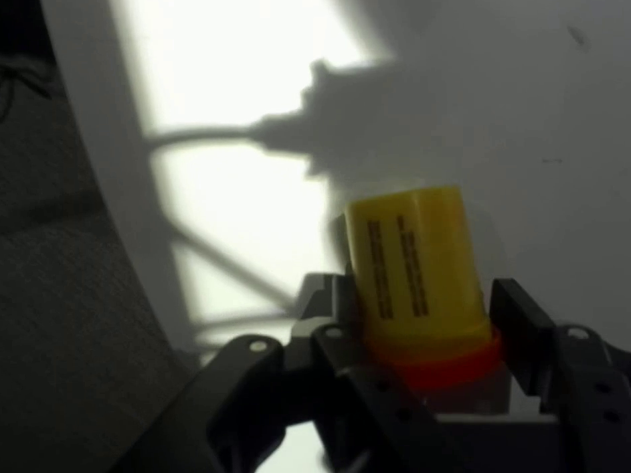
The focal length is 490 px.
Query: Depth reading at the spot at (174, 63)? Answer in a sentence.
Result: The spot at (174, 63) is at a depth of 173 millimetres.
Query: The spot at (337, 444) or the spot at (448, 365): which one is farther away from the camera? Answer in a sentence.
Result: From the camera's viewpoint, the farther of the spot at (337, 444) and the spot at (448, 365) is the spot at (448, 365).
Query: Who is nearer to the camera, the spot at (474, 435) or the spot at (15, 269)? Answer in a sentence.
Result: Between the spot at (474, 435) and the spot at (15, 269), the one more in the foreground is the spot at (474, 435).
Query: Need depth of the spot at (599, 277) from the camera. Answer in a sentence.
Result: The depth of the spot at (599, 277) is 178 millimetres.
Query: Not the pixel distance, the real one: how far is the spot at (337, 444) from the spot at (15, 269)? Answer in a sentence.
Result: Going straight from the spot at (337, 444) to the spot at (15, 269) covers 1150 millimetres.
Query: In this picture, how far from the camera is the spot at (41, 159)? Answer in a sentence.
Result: Measured from the camera, the spot at (41, 159) is 996 millimetres away.
